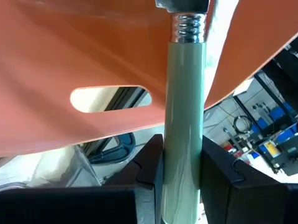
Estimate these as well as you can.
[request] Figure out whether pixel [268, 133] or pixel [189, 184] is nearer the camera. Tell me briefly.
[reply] That would be pixel [189, 184].
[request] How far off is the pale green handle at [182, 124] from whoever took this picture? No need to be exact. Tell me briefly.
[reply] Approximately 81mm.
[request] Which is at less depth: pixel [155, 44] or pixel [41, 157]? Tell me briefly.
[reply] Pixel [155, 44], by the look of it.
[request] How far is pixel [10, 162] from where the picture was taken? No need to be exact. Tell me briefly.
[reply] It's about 233mm away.
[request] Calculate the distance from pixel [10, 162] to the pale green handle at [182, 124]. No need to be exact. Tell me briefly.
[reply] About 230mm apart.
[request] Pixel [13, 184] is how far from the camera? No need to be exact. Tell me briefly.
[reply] Maybe 286mm.
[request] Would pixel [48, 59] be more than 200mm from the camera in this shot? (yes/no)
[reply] No
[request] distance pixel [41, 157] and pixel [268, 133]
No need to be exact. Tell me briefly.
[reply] Roughly 2959mm in a straight line.
